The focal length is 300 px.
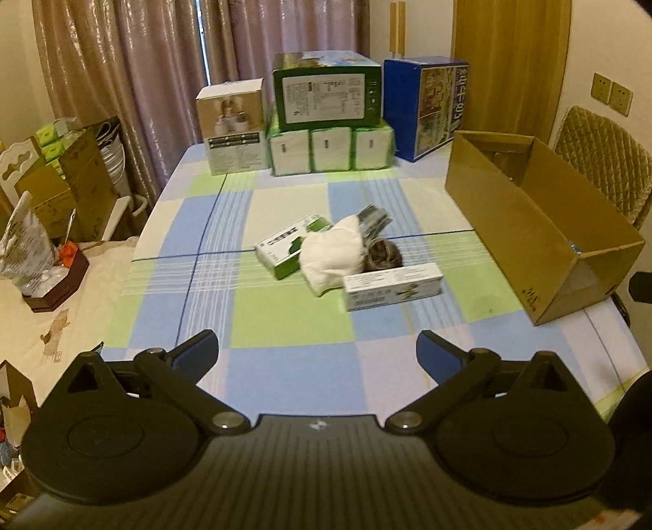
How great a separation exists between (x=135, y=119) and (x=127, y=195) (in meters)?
0.419

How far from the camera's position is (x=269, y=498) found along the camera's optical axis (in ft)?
0.127

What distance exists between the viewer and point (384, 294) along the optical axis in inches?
14.20

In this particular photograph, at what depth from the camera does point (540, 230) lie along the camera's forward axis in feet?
0.992

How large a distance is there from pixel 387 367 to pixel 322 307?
0.374 feet

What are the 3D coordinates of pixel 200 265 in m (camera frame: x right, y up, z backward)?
(-0.180, -0.009, -0.444)

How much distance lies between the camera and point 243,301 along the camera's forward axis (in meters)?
0.392

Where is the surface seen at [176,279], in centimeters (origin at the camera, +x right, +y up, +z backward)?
(-21.3, -3.1, -42.2)

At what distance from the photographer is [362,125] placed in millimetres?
559

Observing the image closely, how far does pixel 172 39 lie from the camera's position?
1.071 m

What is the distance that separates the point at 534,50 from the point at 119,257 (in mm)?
1527

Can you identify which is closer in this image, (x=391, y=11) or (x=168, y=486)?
(x=168, y=486)

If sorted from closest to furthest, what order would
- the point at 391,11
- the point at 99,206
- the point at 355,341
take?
the point at 355,341 < the point at 391,11 < the point at 99,206

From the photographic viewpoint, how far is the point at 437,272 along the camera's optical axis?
0.361 metres

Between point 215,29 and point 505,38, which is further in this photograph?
point 215,29

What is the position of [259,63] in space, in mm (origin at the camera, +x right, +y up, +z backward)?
(-291, 975, -1275)

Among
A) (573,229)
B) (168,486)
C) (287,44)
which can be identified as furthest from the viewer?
(287,44)

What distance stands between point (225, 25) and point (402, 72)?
3.603 feet

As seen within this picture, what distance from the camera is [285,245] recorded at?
1.387ft

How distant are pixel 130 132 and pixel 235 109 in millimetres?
1215

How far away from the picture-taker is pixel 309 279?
1.280ft

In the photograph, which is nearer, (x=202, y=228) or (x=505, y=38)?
(x=202, y=228)

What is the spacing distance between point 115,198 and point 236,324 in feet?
4.253
